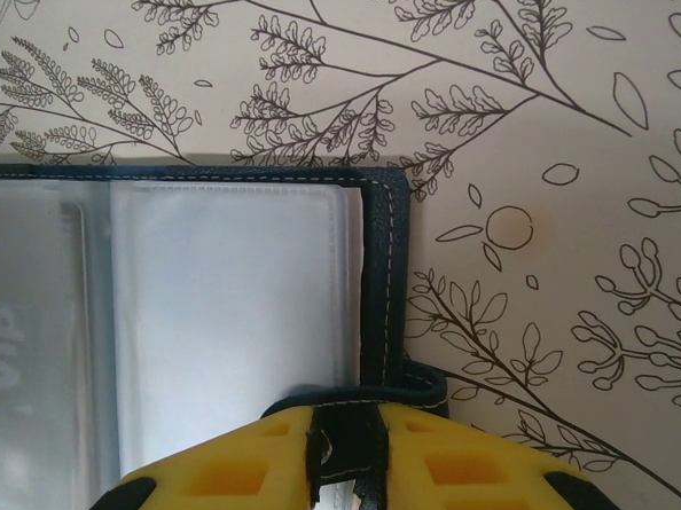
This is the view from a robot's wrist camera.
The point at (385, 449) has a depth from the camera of 8 cm.
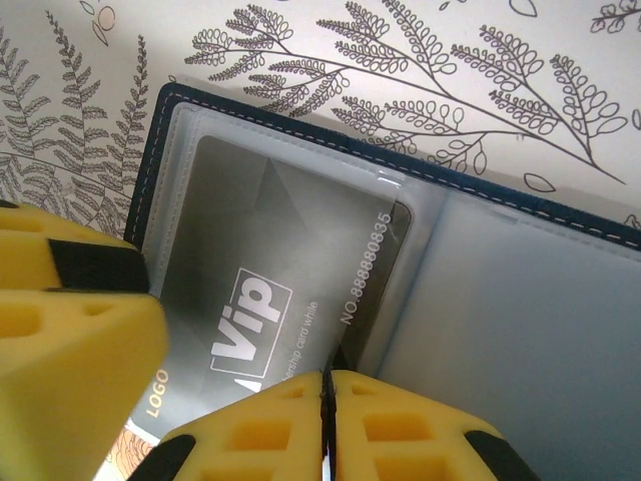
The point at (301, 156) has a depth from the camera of 9 cm.
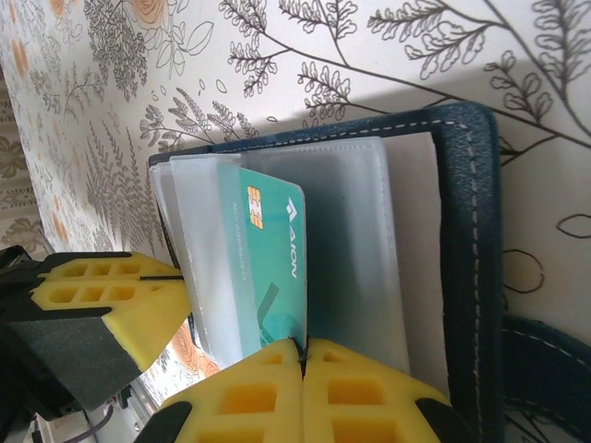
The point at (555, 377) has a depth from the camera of 7 cm.
